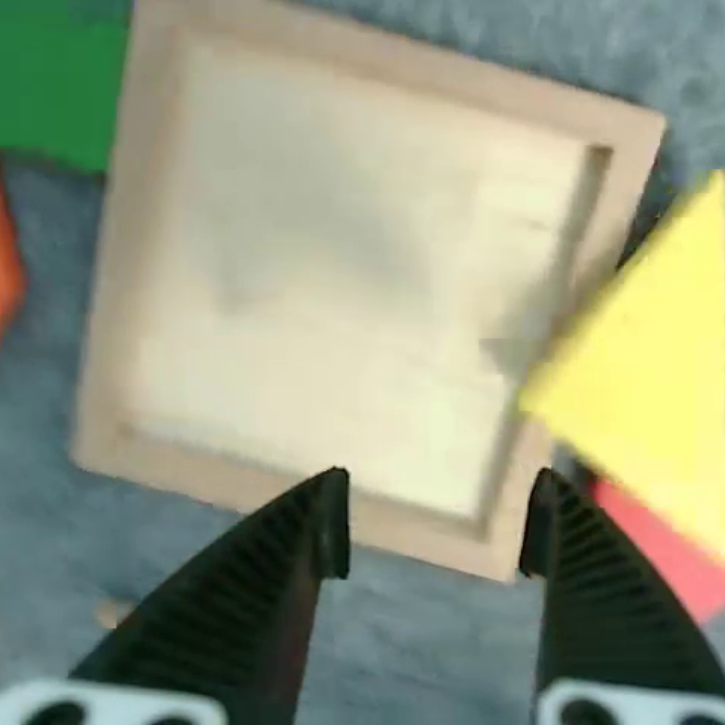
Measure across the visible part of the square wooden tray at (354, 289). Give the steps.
Actual size ≈ 11.3 cm
Opposite edges: (104, 213), (549, 335)
Apparent size = √((549 - 104)² + (335 - 213)²) = 461 px
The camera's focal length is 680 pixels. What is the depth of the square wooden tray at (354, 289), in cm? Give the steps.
Depth = focal length × actual size / apparent size = 680 × 11.3 / 461 = 16.7 cm
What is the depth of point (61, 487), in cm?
19.3
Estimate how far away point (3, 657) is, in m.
0.207
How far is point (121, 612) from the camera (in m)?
0.195
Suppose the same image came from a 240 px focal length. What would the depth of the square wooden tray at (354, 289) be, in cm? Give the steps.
Depth = focal length × actual size / apparent size = 240 × 11.3 / 461 = 5.9 cm
